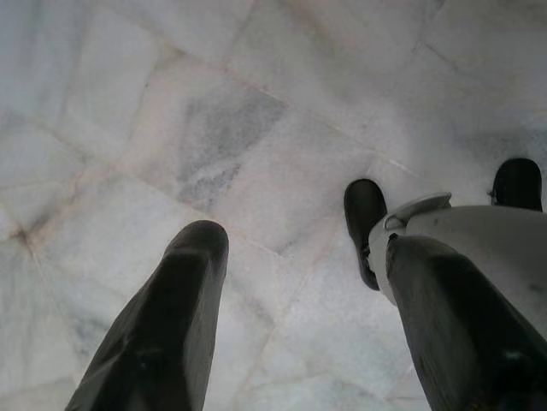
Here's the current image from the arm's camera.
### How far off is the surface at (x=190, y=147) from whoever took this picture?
about 650 millimeters

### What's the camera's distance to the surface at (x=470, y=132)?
about 590 millimeters

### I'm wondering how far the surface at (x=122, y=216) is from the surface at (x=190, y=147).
about 194 millimeters

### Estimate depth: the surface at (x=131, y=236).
about 684 millimeters

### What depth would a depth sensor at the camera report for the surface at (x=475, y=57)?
about 575 millimeters

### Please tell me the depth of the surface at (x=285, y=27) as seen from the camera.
about 606 millimeters

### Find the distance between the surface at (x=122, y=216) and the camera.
about 682 millimeters

